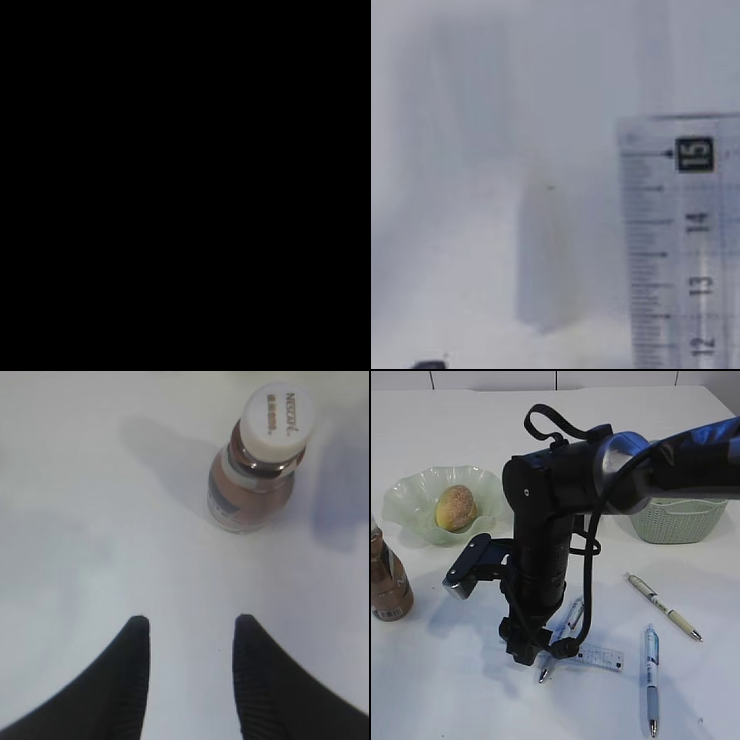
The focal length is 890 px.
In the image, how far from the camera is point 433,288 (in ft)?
0.500

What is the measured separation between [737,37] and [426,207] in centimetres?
5.8

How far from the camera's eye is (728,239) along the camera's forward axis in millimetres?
122

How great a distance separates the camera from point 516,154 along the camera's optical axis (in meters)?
0.145

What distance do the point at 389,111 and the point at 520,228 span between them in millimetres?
28

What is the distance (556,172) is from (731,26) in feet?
0.119

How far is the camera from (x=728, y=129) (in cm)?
11.7

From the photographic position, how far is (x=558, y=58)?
0.462 feet

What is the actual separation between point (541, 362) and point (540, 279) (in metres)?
0.015

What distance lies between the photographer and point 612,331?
14.9 cm

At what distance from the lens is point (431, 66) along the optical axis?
0.474 feet

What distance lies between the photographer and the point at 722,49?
13.6 cm

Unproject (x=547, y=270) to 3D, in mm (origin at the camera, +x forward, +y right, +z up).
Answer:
(149, -1, -14)

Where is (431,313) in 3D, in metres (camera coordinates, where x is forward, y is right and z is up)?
(0.154, -0.021, -0.022)

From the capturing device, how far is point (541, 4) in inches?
5.49

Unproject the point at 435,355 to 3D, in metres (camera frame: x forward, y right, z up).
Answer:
(0.155, -0.020, -0.029)
